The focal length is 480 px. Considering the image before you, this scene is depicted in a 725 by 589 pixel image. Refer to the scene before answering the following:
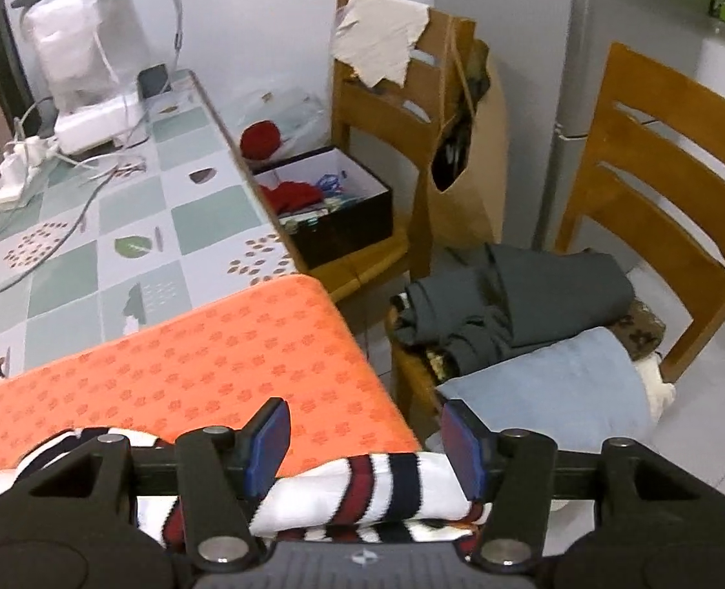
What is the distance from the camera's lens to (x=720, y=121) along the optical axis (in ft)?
1.759

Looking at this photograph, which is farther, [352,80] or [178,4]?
[352,80]

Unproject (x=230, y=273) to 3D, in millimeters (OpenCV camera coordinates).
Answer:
(-133, -21, 471)

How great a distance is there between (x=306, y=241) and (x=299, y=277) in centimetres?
46.9

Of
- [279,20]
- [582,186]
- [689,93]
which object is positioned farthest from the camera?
[279,20]

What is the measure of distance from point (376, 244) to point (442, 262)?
0.475ft

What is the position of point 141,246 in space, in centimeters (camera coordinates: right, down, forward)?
(-25.6, -5.6, 51.5)

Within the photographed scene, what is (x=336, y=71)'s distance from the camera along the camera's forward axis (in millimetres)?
1063

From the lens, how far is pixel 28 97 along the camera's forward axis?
2.572 feet

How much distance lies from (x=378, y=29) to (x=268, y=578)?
3.486 feet

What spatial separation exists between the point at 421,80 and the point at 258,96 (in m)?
0.428

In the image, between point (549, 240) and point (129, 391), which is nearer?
point (129, 391)

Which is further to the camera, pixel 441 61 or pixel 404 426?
pixel 441 61

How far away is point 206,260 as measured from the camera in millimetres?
487

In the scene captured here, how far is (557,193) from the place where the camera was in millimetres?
1036

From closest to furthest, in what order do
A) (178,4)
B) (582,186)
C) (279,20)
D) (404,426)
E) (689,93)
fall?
(404,426) < (689,93) < (178,4) < (582,186) < (279,20)

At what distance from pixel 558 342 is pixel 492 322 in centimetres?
10.5

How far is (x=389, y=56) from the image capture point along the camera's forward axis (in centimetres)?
93.8

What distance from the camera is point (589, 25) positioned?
75.0cm

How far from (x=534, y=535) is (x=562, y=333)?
672 mm

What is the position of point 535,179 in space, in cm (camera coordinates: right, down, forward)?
(41.5, -27.7, 108.4)

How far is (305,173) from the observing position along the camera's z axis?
1.077m

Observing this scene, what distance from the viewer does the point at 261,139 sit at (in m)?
1.009
